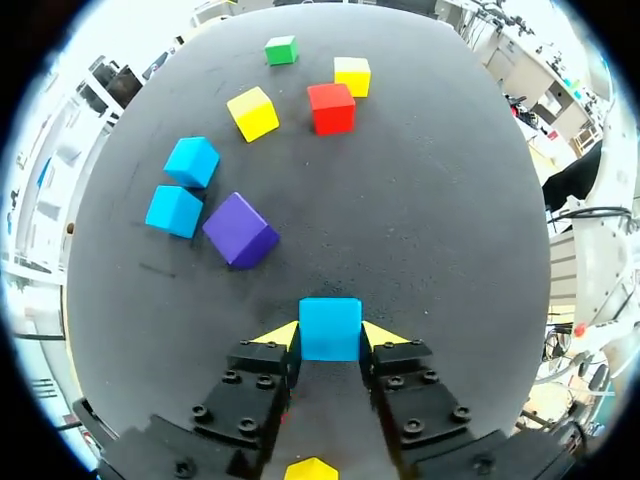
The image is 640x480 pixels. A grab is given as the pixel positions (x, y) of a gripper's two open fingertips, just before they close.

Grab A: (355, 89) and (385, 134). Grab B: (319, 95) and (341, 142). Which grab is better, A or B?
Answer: B

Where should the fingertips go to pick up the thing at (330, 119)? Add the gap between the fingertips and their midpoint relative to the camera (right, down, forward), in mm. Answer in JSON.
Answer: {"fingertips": [[298, 120], [362, 112]], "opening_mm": 53, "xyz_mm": [1, -104, 147]}

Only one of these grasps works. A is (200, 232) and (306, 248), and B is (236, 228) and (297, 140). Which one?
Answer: A

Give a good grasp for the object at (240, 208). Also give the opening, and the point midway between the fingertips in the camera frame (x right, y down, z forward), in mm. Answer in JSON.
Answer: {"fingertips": [[223, 290], [275, 184]], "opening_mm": 78, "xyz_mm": [-52, -5, 128]}

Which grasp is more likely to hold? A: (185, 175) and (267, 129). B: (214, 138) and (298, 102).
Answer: B

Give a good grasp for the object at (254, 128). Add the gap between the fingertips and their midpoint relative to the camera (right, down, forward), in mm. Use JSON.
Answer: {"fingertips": [[228, 135], [282, 107]], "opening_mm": 53, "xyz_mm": [-63, -106, 149]}

